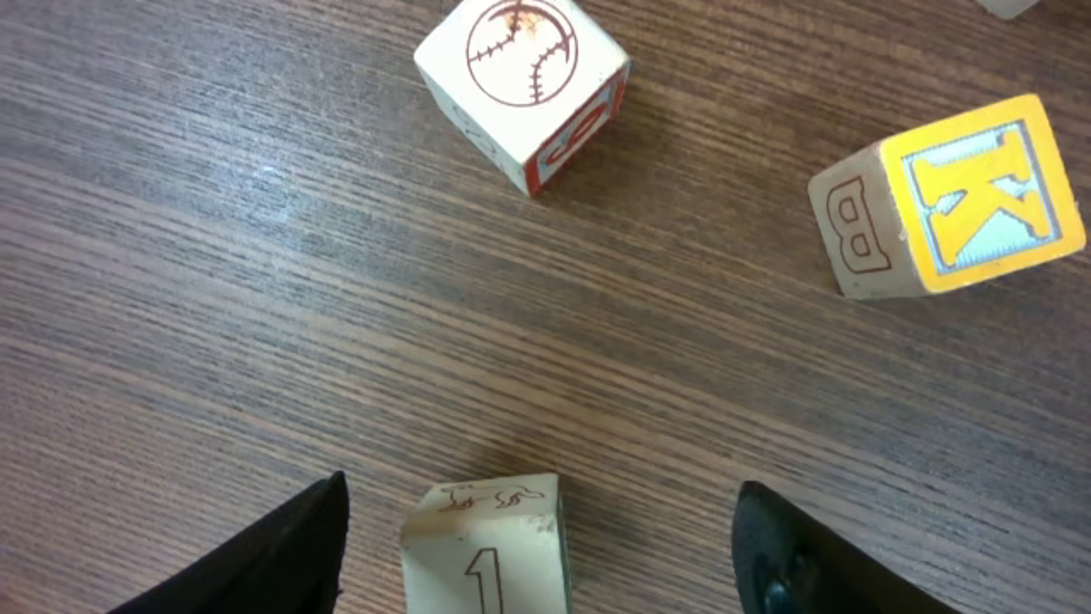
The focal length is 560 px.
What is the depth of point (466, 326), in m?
0.135
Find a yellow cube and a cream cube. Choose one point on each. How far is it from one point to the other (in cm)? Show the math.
Yellow cube: at (945, 207), depth ≈ 10.0 cm
Cream cube: at (483, 531), depth ≈ 10.1 cm
Difference across the image ≈ 10.3 cm
Depth difference = 10.1 − 10.0 = 0.1 cm
Distance = √(difference across the image² + depth difference²) = √(10.3² + 0.1²) = 10.3 cm
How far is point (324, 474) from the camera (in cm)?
13.5
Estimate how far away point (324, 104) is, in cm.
13.7
